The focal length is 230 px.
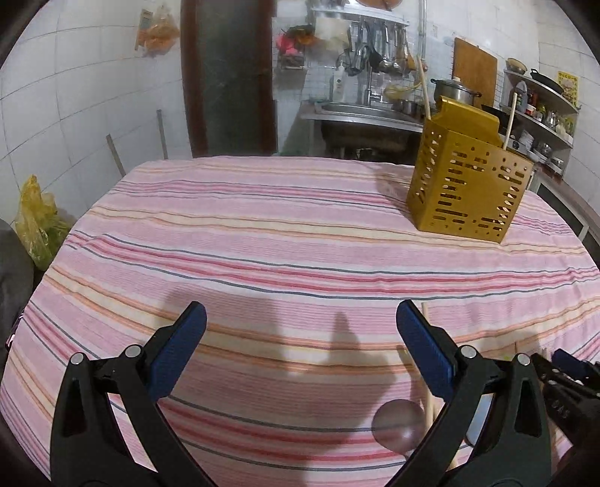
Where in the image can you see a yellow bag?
(37, 220)

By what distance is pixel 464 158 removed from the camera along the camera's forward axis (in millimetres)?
193

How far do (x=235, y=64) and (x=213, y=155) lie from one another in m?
0.698

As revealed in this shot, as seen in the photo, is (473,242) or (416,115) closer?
(473,242)

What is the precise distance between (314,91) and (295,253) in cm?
138.8

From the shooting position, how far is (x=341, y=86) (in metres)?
1.168

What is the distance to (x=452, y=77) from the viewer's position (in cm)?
104.0

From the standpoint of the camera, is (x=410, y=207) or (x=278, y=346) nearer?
(x=278, y=346)

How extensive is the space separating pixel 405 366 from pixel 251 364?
4.33 inches

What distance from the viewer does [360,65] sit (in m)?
1.017

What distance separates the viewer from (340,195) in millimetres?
307

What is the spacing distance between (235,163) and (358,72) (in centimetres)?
119.7

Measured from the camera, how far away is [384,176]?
36.1cm

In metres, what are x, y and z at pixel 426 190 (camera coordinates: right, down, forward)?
(0.149, -0.057, 0.239)

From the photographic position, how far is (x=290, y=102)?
1.295 m

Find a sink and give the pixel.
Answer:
(359, 113)

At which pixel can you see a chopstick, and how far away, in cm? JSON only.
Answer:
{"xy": [429, 412], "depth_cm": 10.4}

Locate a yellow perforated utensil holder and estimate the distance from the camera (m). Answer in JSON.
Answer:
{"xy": [468, 187], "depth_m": 0.212}

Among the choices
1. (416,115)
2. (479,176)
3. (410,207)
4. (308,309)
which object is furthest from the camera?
(416,115)

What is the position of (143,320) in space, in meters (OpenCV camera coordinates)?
(-0.132, 0.069, 0.153)

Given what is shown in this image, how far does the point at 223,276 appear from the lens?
0.197m

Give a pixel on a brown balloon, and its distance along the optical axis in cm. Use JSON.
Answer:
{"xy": [399, 424], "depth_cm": 10.2}
